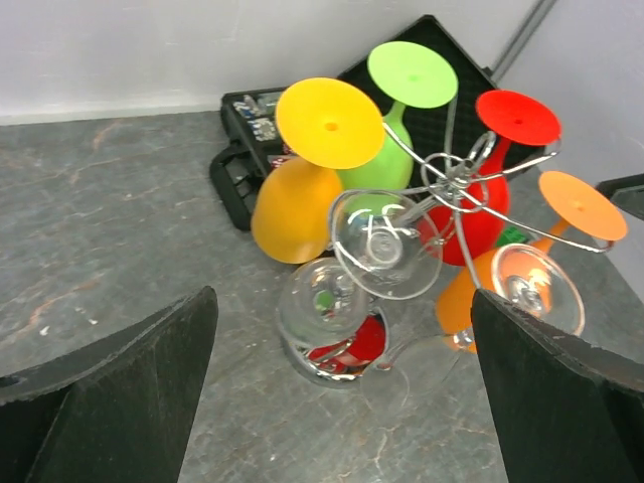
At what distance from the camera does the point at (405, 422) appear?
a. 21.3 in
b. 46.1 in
a
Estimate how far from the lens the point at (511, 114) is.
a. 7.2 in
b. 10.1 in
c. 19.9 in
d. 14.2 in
d
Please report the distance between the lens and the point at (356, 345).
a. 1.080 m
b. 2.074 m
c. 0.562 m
c
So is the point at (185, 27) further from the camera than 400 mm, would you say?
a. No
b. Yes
b
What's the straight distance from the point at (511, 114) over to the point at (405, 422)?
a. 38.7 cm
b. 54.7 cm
a
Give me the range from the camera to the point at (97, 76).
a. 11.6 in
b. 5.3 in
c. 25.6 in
c
